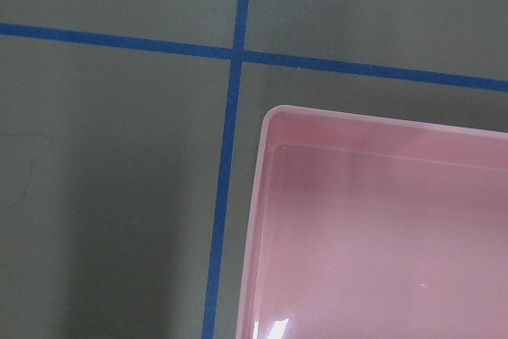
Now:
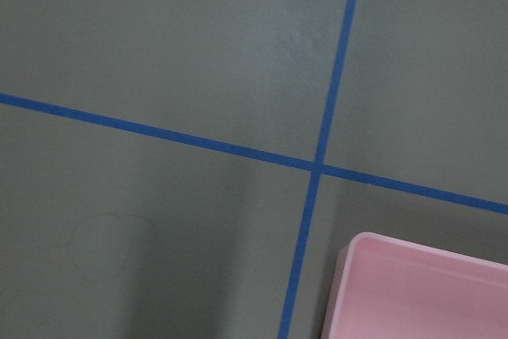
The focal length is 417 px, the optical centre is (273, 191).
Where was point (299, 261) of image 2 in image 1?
[227, 162]
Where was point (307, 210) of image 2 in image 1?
[231, 104]
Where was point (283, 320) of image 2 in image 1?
[217, 226]
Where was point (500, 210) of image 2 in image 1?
[444, 82]
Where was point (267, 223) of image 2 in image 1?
[188, 124]
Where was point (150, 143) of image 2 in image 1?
[41, 46]
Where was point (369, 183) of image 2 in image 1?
[298, 66]
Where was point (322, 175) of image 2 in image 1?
[243, 63]
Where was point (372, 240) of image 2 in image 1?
[286, 113]
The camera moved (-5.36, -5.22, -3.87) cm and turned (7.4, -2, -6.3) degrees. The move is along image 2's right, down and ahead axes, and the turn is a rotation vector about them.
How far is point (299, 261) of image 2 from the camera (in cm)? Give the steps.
Match in image 1: (227, 162)
Lens distortion: small
With the camera's turn undone = (227, 162) rotated by (-7.4, 2, 6.3) degrees = (242, 212)
Shift in x = 242 - 299 = -57 px
Pixels from centre = 242 - 273 = -31 px
Depth = (focal length · move right - pixels from centre · move ahead) / shift = (417 · (-5.36) - (-31) · (-3.87)) / (-57) = (-2235.12 - 119.97) / (-57) = -2355.09 / (-57) = 41.3 cm
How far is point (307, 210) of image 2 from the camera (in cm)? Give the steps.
Match in image 1: (231, 104)
Lens distortion: small
With the camera's turn undone = (231, 104) rotated by (-7.4, 2, 6.3) degrees = (253, 156)
Shift in x = 253 - 307 = -54 px
Pixels from centre = 253 - 273 = -20 px
Depth = (focal length · move right - pixels from centre · move ahead) / shift = (417 · (-5.36) - (-20) · (-3.87)) / (-54) = (-2235.12 - 77.4) / (-54) = -2312.52 / (-54) = 42.8 cm
